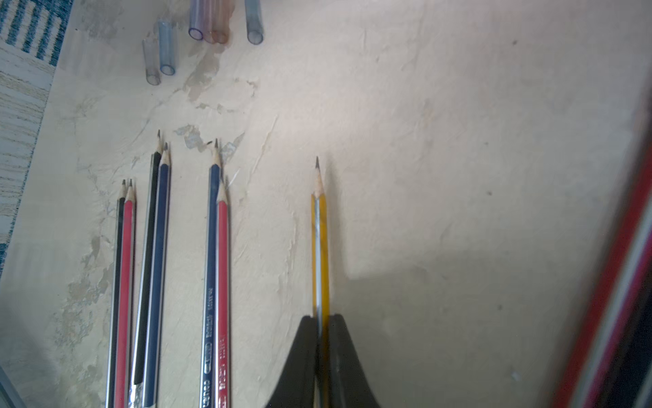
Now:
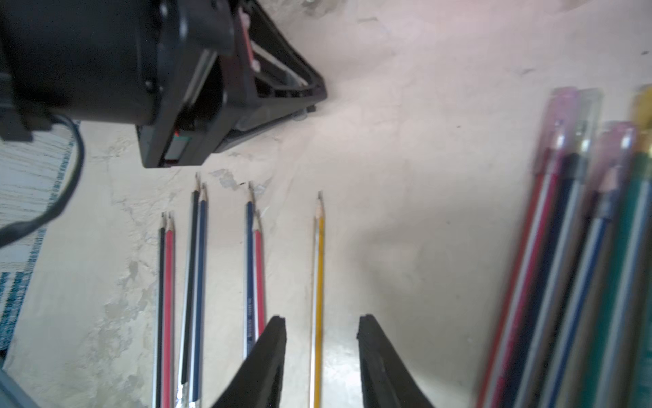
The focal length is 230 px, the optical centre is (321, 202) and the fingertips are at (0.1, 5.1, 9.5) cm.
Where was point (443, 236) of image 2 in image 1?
[480, 213]
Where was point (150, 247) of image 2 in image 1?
[112, 220]
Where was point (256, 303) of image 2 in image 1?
[217, 296]
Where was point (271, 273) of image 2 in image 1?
[239, 257]
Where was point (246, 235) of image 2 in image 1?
[209, 208]
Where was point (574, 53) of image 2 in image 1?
out of view
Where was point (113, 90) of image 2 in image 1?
out of view
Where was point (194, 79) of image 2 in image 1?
out of view
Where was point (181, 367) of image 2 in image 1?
[135, 365]
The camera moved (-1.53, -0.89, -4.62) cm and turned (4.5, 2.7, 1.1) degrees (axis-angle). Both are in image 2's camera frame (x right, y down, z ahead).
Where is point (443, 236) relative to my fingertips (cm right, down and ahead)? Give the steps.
In image 1: (480, 213)
Lens distortion: small
Without the rotation = (480, 213) rotated by (-4.5, -2.7, -1.1) degrees = (466, 228)
Disparity in x = 466 - 443 = 23 px
Pixels from centre = 466 - 321 = 145 px
Depth = (focal length × move right - pixels from centre × move ahead) / disparity = (230 × (-1.53) - 145 × (-4.62)) / 23 = (-351.9 - (-669.9)) / 23 = 318 / 23 = 13.8 cm
Right of the camera = (x - centre x) × depth / focal length = (443 - 321) × 13.8 / 230 = 7.3 cm
Down from the camera = (y - centre y) × depth / focal length = (236 - 202) × 13.8 / 230 = 2.0 cm
From the fingertips = (right, down, depth) - fingertips = (7.3, 2.0, 13.8) - (0.1, 5.1, 9.5) = (7.2, -3.1, 4.3) cm
Is that point where the fingertips would close? no
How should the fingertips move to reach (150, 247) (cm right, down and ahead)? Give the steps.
In image 1: (112, 220)
Lens distortion: small
Without the rotation = (112, 220) rotated by (-4.5, -2.7, -1.1) degrees = (90, 244)
Disparity in x = 90 - 150 = -60 px
Pixels from centre = 90 - 321 = -231 px
Depth = (focal length × move right - pixels from centre × move ahead) / disparity = (230 × (-1.53) - (-231) × (-4.62)) / (-60) = (-351.9 - 1067.22) / (-60) = -1419.12 / (-60) = 23.7 cm
Right of the camera ≈ -17.7 cm
Down from the camera ≈ 4.3 cm
From the fingertips = (right, down, depth) - fingertips = (-17.7, 4.3, 23.7) - (0.1, 5.1, 9.5) = (-17.8, -0.8, 14.2) cm
Is that point where the fingertips would close? no
